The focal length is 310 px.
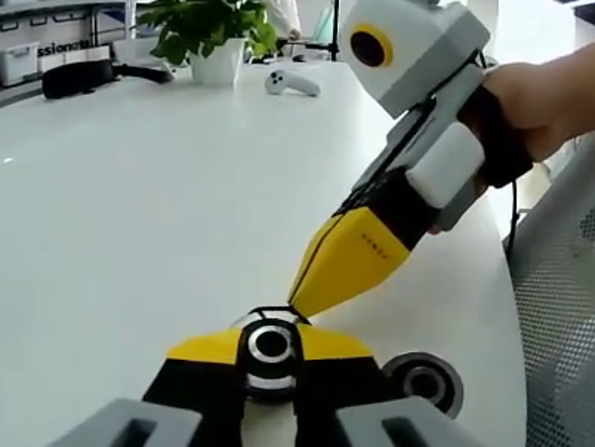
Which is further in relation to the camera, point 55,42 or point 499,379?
point 55,42

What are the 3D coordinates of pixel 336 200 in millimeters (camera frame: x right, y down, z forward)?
(35, -20, 274)

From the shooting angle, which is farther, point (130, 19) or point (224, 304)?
point (130, 19)

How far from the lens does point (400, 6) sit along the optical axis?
0.395ft

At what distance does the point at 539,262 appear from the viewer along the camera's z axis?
19.9cm

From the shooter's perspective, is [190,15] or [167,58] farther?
[167,58]

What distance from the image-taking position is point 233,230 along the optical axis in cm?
22.5

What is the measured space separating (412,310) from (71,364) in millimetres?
188

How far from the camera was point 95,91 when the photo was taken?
2.235 ft

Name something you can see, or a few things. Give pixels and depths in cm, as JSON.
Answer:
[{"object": "potted plant", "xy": [200, 17], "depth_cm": 59.0}]

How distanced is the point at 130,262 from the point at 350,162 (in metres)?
0.260

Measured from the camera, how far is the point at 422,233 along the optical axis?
0.113 m

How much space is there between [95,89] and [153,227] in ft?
2.589

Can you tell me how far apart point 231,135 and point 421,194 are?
338 mm

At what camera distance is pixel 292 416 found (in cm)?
11.7

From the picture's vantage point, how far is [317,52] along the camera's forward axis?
190.4cm

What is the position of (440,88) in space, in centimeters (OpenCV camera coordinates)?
(7.3, -6.6, 13.5)

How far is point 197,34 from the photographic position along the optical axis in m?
0.616
